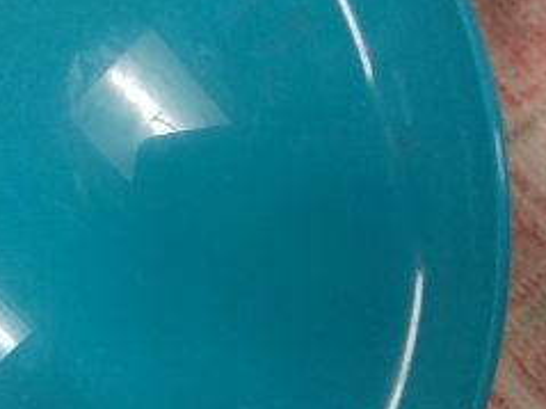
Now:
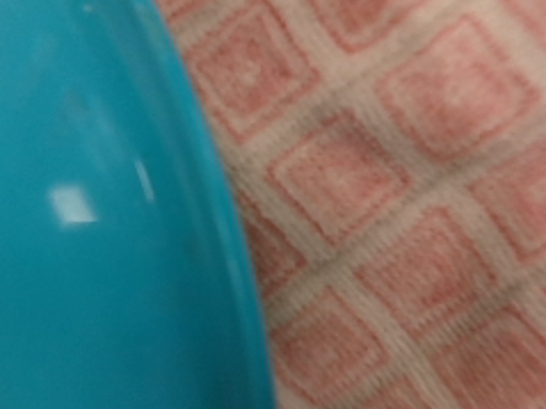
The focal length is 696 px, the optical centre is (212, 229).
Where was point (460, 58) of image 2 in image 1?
out of view
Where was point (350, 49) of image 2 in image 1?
out of view
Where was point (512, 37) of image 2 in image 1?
out of view
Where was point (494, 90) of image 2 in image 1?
out of view
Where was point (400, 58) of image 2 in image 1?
out of view
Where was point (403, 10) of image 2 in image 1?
out of view
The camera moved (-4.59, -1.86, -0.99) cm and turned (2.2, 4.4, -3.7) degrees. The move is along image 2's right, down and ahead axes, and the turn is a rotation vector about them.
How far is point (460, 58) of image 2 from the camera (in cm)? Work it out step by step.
In image 1: out of view, so can't triangulate
Depth by eye ≈ 10.5 cm
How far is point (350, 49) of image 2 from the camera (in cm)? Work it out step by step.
In image 1: out of view, so can't triangulate
Depth by eye ≈ 10.9 cm
